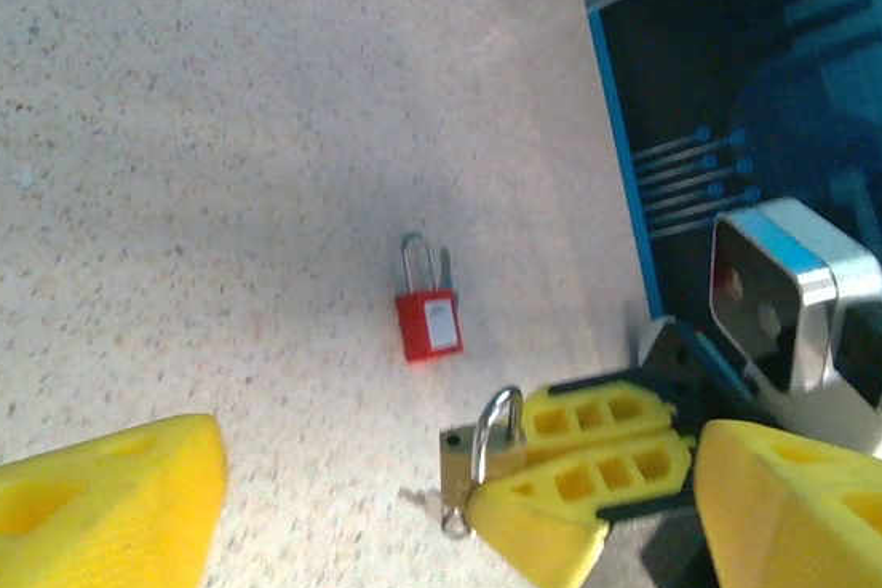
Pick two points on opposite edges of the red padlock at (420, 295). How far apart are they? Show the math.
Real span ≈ 4.1 cm
Opposite edges: (396, 300), (453, 289)
Span in pixels = √((453 - 396)² + (300 - 289)²) = 58 px
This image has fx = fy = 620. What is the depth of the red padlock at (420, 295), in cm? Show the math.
Depth = focal length × real span / span in pixels = 620 × 4.1 / 58 = 43.8 cm
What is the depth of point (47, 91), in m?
0.278
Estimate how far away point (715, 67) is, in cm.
78.9
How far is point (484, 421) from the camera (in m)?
0.167
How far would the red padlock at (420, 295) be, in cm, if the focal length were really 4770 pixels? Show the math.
Depth = focal length × real span / span in pixels = 4770 × 4.1 / 58 = 337.2 cm
